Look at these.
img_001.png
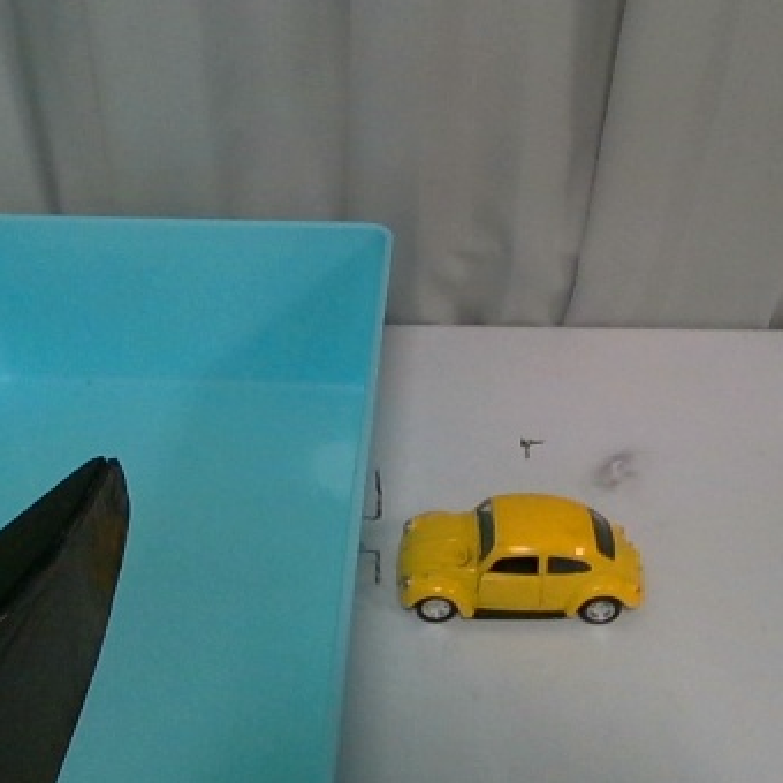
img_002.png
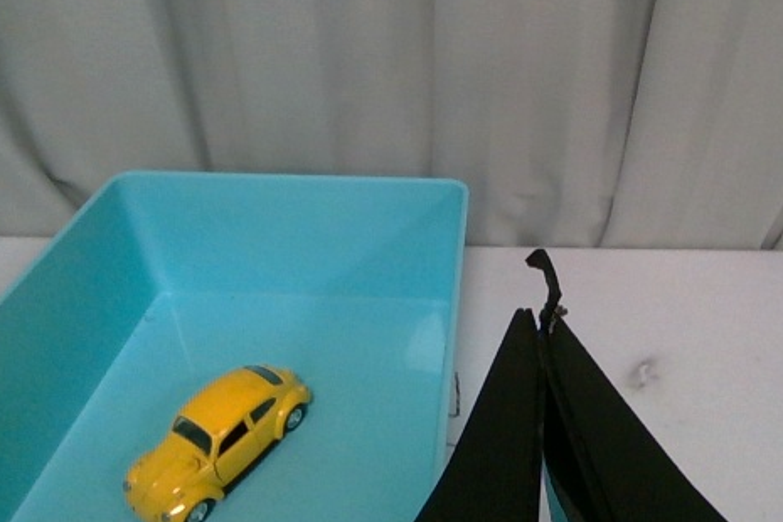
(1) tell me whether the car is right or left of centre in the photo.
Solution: left
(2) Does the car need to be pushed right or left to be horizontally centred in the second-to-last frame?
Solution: left
